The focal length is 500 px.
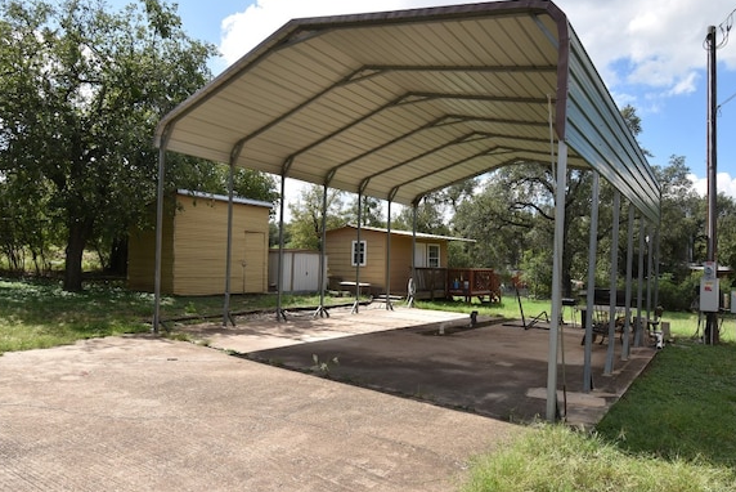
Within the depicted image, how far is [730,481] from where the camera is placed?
2840 mm

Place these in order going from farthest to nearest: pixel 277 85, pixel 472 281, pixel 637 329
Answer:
pixel 472 281
pixel 637 329
pixel 277 85

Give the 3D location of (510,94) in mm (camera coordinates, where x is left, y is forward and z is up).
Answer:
(-2028, 7121, 2153)

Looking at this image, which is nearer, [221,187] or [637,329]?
[637,329]

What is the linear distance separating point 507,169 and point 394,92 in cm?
1644

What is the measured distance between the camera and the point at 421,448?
3315 mm

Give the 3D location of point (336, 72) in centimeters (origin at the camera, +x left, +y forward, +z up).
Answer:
(43, 694, 239)

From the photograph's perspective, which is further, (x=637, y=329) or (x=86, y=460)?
(x=637, y=329)

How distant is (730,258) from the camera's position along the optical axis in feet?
86.2

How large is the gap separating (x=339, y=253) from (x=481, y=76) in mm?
14819

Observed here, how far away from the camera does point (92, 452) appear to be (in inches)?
122

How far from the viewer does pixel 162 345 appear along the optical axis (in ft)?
22.9

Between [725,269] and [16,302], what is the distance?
85.2 ft

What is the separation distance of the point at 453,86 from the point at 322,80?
1.87 m

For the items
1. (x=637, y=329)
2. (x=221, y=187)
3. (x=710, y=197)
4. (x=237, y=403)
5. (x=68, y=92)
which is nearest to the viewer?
(x=237, y=403)

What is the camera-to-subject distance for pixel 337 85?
7297 millimetres

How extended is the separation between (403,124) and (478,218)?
1505 cm

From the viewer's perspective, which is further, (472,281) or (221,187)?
(221,187)

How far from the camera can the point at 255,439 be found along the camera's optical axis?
3.41m

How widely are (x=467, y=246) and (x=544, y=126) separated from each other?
20.1 m

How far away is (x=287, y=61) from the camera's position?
6.45m

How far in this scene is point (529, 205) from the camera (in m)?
22.9

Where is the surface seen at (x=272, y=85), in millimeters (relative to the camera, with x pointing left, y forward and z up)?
(1346, 7052, 2250)
